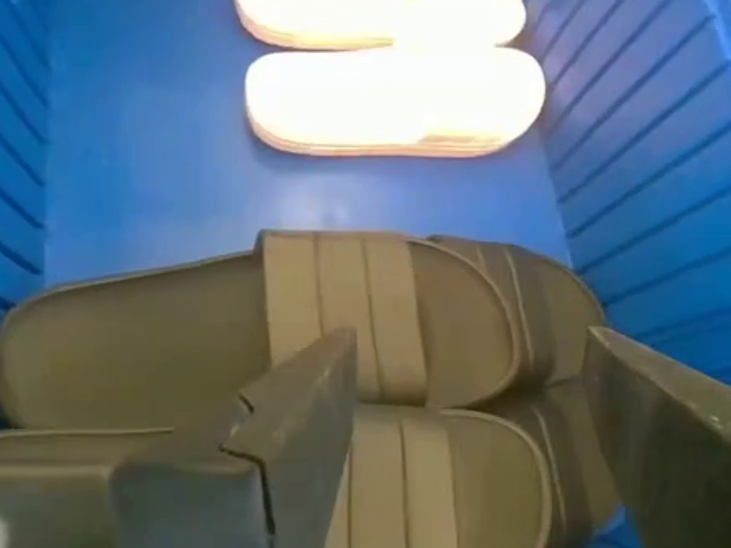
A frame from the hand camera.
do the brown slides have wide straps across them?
yes, they have wide straps with grooves in them.
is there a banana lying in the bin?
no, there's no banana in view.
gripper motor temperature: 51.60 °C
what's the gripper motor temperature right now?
51.60 °C
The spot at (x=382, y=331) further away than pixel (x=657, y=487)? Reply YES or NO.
YES
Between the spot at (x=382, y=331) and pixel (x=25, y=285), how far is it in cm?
22.7 centimeters
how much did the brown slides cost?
i can't tell what they cost from a photo.
